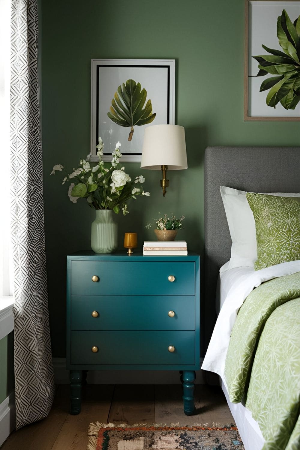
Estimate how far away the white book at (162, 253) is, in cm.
192.8
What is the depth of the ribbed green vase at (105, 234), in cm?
204.1
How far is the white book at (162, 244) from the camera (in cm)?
194.7
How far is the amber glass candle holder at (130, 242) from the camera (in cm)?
206.1
